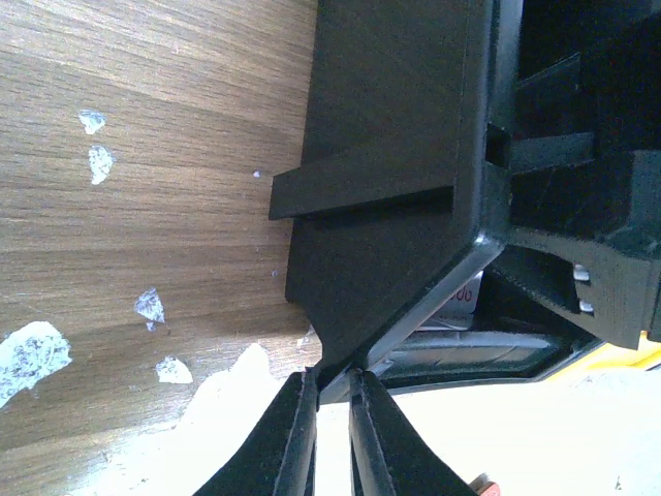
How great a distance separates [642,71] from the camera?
0.091 metres

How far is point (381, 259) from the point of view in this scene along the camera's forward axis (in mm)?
91

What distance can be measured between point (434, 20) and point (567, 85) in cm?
4.0

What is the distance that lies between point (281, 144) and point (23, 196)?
0.238 ft

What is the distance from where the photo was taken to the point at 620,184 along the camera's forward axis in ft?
0.235

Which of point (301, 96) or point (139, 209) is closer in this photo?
point (139, 209)

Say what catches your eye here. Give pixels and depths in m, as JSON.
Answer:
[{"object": "table", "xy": [156, 155], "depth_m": 0.111}, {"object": "black tray", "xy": [392, 124], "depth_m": 0.094}]

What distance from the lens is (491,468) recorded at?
19.9 centimetres

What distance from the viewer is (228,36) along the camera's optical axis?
124 millimetres

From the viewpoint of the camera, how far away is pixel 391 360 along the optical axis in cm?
10.5

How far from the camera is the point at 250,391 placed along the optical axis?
0.125m

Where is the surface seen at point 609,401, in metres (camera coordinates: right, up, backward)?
(0.201, -0.107, -0.287)

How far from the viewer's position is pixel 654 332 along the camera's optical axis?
0.100 meters

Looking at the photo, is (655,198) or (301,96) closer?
(655,198)

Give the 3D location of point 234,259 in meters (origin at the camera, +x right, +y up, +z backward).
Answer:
(-0.029, -0.002, -0.123)

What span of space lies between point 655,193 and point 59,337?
128 millimetres

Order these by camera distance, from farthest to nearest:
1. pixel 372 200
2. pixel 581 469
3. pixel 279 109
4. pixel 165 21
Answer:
pixel 581 469
pixel 279 109
pixel 165 21
pixel 372 200
